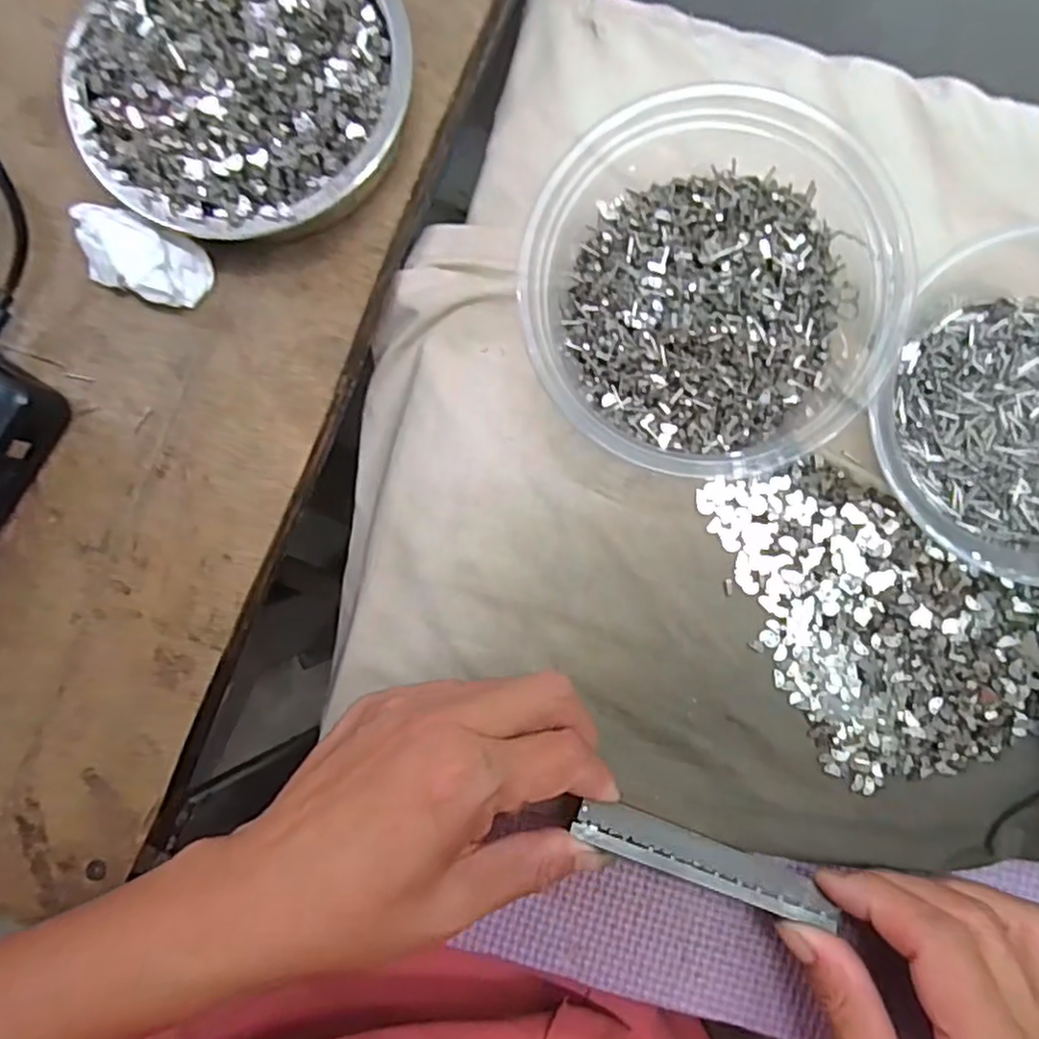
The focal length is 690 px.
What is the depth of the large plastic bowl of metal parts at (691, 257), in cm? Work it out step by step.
Endpoints: (517, 282), (915, 282)
Physical span ≈ 14.8 cm
Span in the image = 915 - 517 = 398 px
Depth = focal length * physical span / span in the image = 690 * 14.8 / 398 = 25.7 cm
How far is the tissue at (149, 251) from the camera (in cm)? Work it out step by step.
Endpoints: (72, 226), (215, 280)
Physical span ≈ 5.6 cm
Span in the image = sqrt((215 - 72)^2 + (280 - 226)^2) = 153 px
Depth = focal length * physical span / span in the image = 690 * 5.6 / 153 = 25.3 cm
